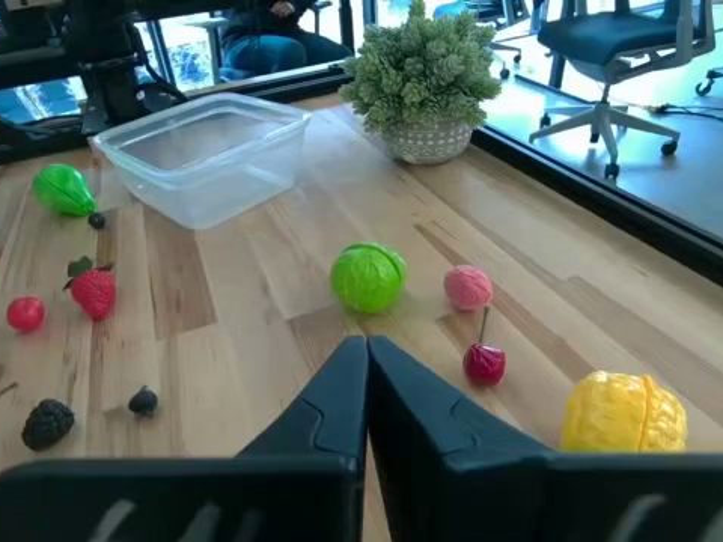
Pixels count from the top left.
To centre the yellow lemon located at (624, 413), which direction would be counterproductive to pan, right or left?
Left.
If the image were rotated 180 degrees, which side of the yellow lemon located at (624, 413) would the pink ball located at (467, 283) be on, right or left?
Right.
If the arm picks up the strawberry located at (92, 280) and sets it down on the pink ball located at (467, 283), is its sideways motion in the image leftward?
No.
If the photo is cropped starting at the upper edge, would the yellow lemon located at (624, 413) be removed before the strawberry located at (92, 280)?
No.
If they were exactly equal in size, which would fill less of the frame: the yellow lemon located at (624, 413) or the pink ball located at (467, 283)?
The pink ball.
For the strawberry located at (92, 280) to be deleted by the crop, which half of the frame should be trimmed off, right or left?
Left.
